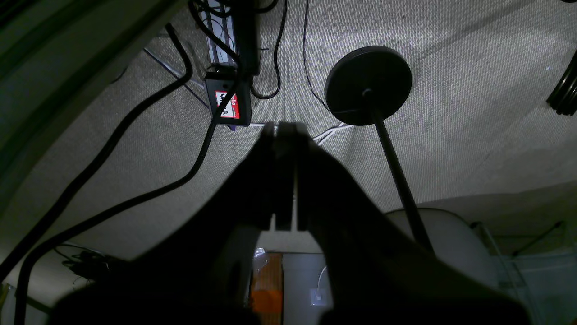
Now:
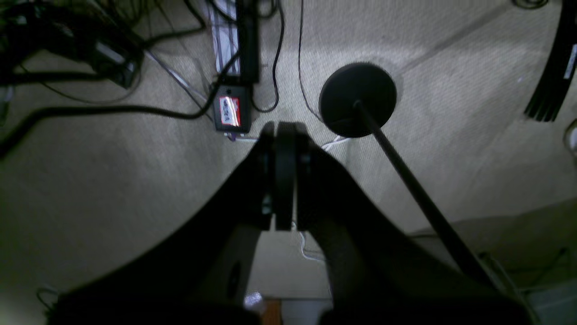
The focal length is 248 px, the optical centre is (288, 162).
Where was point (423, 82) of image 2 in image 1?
[443, 68]
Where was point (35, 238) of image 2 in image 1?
[51, 205]
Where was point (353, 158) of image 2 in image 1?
[358, 142]
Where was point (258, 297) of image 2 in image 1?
[261, 251]
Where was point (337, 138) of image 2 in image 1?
[342, 124]
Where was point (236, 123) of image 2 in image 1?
[235, 116]
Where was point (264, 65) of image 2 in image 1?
[264, 48]
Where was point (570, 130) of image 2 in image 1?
out of view
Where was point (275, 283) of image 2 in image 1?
[278, 241]
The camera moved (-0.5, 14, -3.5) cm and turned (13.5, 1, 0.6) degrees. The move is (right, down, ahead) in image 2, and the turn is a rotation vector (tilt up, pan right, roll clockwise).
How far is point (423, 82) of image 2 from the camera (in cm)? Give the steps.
In image 1: (443, 68)
Lens distortion: small
With the camera's turn undone = (443, 68) rotated by (-13.5, -1, -0.6) degrees = (428, 130)
Disparity in y = 130 − 82 = 48 px
Pixels from centre = 130 − 162 = -32 px
Depth = (focal length × move down − pixels from centre × move ahead) ÷ disparity = (248 × 14 − (-32) × (-3.5)) ÷ 48 = (3472 − 112) ÷ 48 = 3360 ÷ 48 = 70.0 cm
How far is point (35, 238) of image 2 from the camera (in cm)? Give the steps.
In image 1: (51, 205)
Lens distortion: small
With the camera's turn undone = (51, 205) rotated by (-13.5, -1, -0.6) degrees = (25, 273)
Disparity in y = 273 − 238 = 35 px
Pixels from centre = 273 − 162 = 111 px
Depth = (focal length × move down − pixels from centre × move ahead) ÷ disparity = (248 × 14 − 111 × (-3.5)) ÷ 35 = (3472 − (-388.5)) ÷ 35 = 3860.5 ÷ 35 = 110.3 cm
